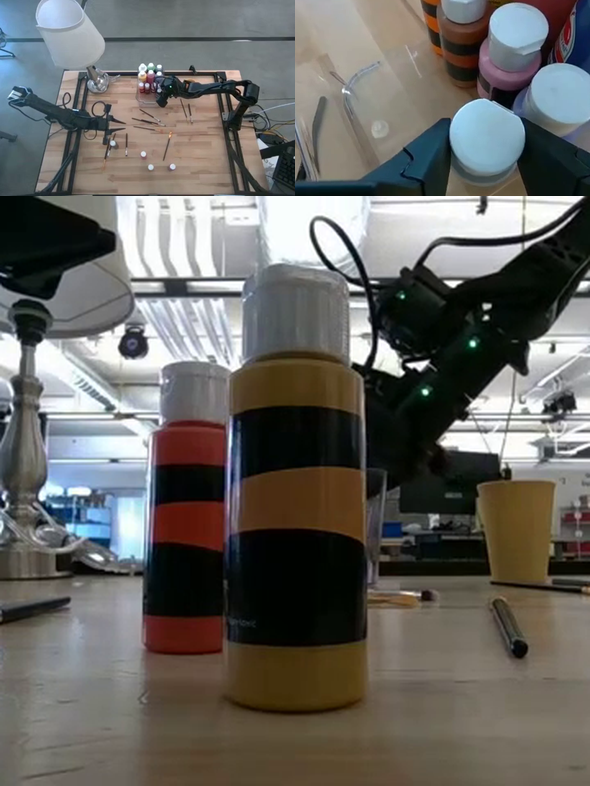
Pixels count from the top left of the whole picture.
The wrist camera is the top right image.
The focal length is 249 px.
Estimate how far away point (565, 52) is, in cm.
10.8
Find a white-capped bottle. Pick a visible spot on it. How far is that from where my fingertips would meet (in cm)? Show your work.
Where the fingertips would meet: at (487, 130), depth: about 10.9 cm
White-capped bottle: at (487, 138), depth: about 8.5 cm
Forward = object depth - fingertip depth = 8.5 - 10.9 = -2.4 cm
Right of the fingertips: about -0.2 cm
Down from the fingertips: about -0.1 cm
Total distance = sqrt(forward^2 + right^2 + down^2) = sqrt((-2.4)^2 + (-0.2)^2 + (-0.1)^2) = 2.4 cm
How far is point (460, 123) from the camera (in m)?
0.088
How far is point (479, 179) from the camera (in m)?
0.093
